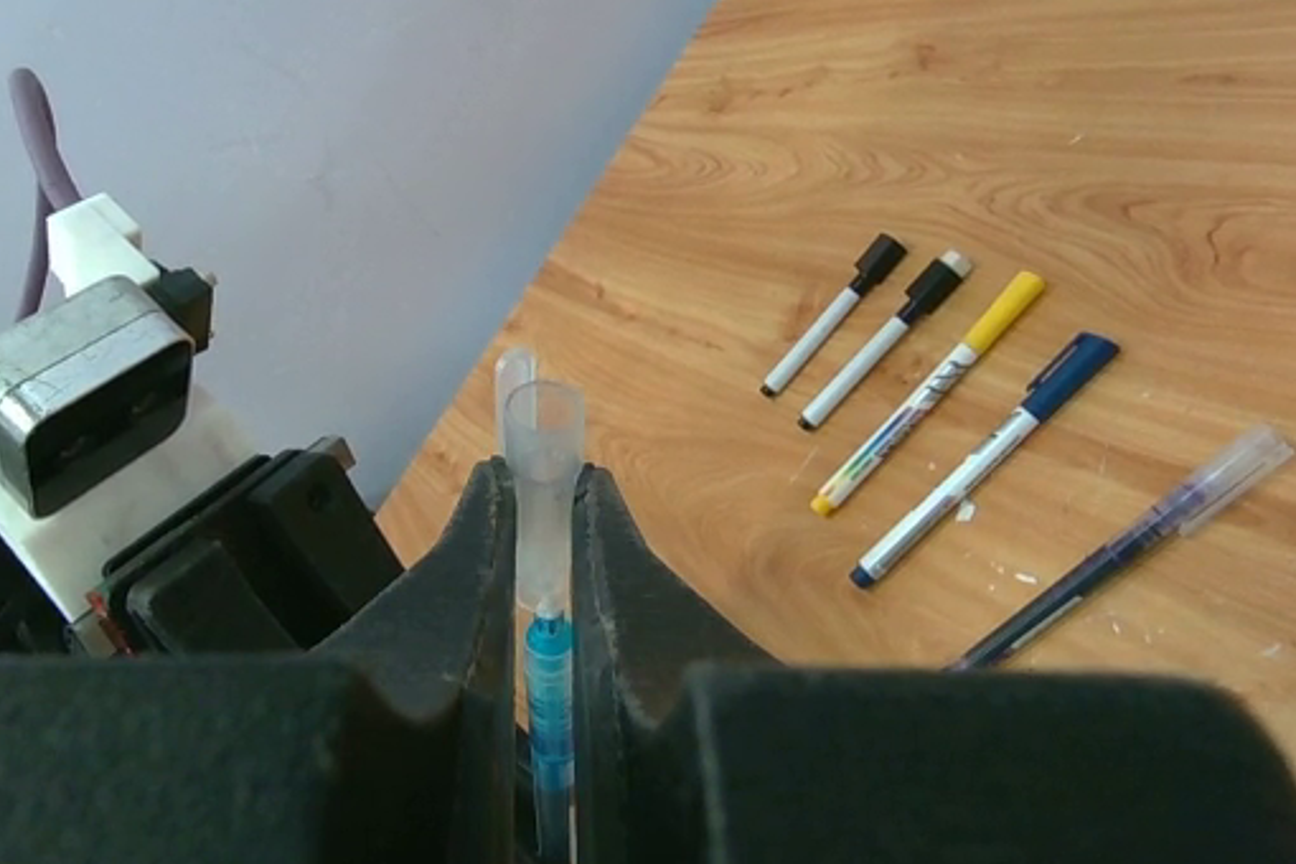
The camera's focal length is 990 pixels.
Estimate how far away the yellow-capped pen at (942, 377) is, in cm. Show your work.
Real size ≈ 14.2 cm
Endpoints: (818, 513), (1037, 275)
Size in the image = √((1037 − 818)² + (513 − 275)²) = 323 px
Distance = focal length × real size / size in the image = 990 × 14.2 / 323 = 43.5 cm
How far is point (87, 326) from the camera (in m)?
0.207
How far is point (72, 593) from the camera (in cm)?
22.2
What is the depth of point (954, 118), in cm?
53.7
